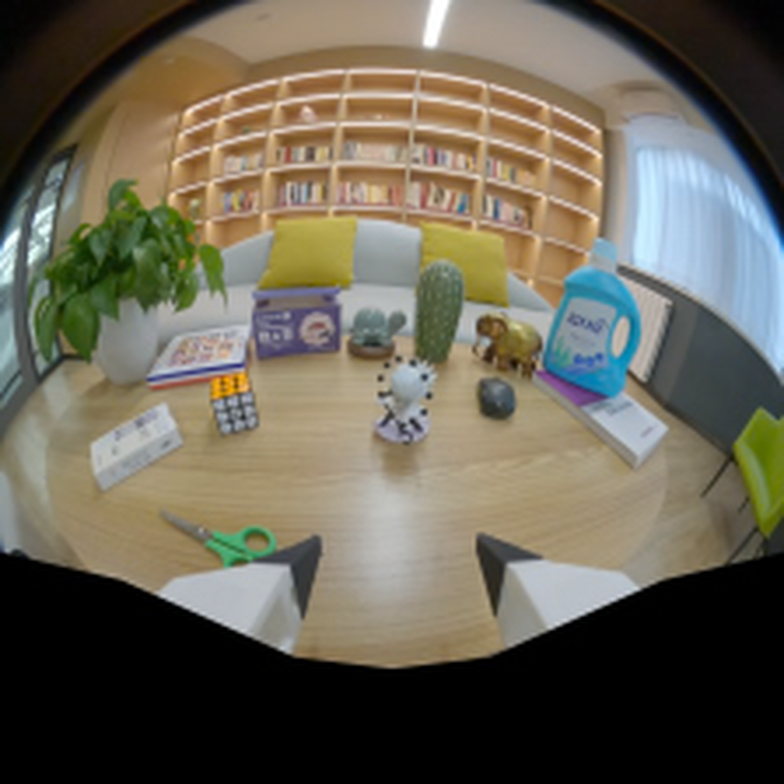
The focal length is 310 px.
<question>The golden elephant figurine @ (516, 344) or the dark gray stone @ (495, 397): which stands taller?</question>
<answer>the golden elephant figurine</answer>
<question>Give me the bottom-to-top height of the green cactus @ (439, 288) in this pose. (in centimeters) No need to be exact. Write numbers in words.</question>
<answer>seventeen centimetres</answer>
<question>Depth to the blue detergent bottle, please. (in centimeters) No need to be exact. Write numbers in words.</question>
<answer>forty-one centimetres</answer>
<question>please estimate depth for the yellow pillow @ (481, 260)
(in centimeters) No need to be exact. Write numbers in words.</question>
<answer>one hundred twenty-two centimetres</answer>
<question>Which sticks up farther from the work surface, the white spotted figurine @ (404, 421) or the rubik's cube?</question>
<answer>the white spotted figurine</answer>
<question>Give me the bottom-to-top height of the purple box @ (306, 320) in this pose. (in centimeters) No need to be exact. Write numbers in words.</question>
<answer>eleven centimetres</answer>
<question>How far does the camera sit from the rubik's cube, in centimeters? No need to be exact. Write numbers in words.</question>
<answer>thirty-three centimetres</answer>
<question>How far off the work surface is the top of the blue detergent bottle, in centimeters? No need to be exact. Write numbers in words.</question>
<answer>twenty-six centimetres</answer>
